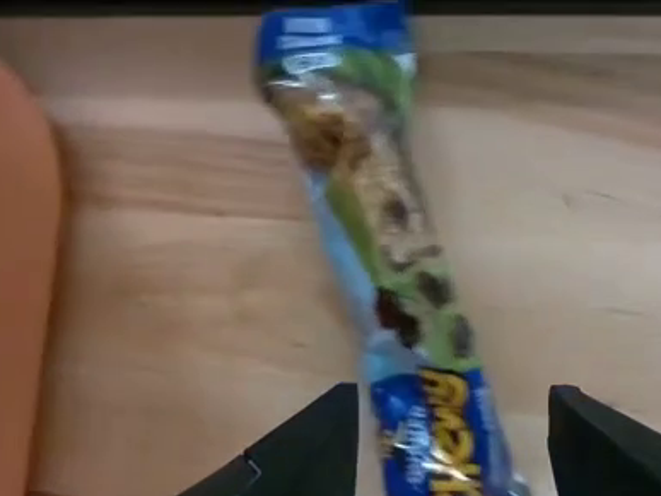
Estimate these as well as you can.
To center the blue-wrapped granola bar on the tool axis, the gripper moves 0.025 m to the left and 0.068 m up.
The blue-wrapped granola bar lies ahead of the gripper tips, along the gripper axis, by 0.036 m.
